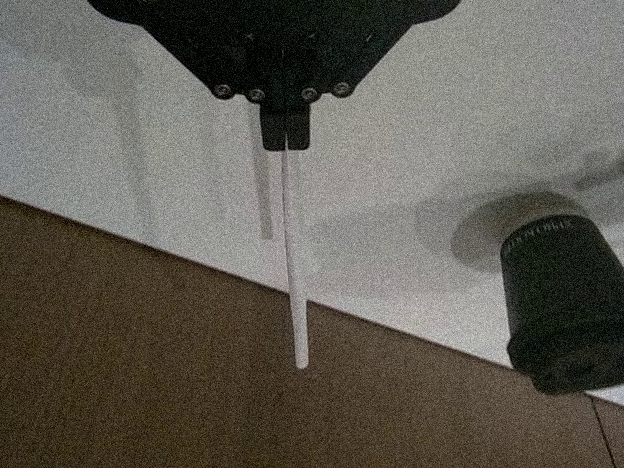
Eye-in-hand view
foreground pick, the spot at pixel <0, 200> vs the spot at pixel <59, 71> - the spot at pixel <59, 71>
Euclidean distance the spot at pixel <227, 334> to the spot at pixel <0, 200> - 18.9 centimetres
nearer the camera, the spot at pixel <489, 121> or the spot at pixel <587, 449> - the spot at pixel <489, 121>
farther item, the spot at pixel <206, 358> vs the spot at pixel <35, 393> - the spot at pixel <206, 358>
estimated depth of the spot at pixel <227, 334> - 36.0 centimetres
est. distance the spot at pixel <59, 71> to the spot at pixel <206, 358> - 21.1 centimetres
